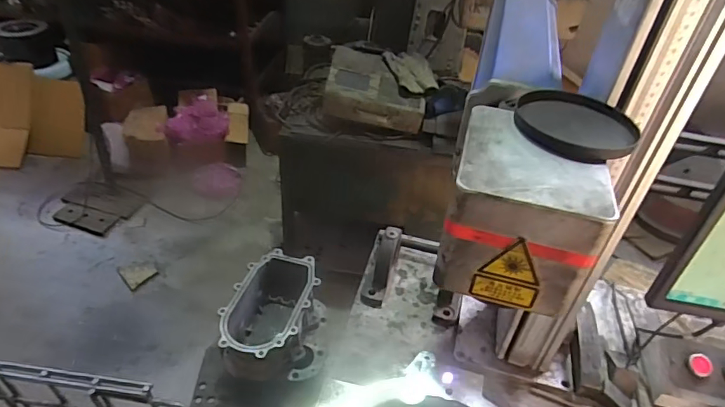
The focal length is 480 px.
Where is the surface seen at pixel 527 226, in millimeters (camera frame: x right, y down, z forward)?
(103, 14, 299)

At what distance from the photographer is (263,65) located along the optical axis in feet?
9.240

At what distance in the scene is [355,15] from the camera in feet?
8.773

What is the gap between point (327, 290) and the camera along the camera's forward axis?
2.003 metres

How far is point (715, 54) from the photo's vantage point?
39.7cm

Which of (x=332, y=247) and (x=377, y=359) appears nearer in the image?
(x=377, y=359)

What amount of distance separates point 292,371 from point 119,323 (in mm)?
940

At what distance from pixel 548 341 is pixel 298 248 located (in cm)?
138.5

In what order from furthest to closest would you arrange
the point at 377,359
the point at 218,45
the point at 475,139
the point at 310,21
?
the point at 310,21, the point at 218,45, the point at 377,359, the point at 475,139

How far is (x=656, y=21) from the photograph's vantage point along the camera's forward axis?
15.43 inches

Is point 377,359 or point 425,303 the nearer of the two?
point 377,359

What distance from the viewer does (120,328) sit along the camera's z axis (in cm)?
165.7

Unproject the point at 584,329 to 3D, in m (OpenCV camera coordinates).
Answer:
(0.336, 0.191, 0.725)

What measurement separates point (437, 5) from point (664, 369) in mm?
2069

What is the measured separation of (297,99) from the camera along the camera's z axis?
1652 millimetres

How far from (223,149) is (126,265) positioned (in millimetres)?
727

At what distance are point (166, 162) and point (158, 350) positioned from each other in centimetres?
97.7

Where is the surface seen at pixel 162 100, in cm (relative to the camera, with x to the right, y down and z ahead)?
(-109.9, -56.8, 263.5)

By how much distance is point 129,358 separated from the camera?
1.565m

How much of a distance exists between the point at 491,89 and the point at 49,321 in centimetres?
176.8

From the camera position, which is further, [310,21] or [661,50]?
[310,21]

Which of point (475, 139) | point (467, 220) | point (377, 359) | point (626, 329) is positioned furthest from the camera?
point (626, 329)

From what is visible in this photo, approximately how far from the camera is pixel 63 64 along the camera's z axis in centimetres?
244.9
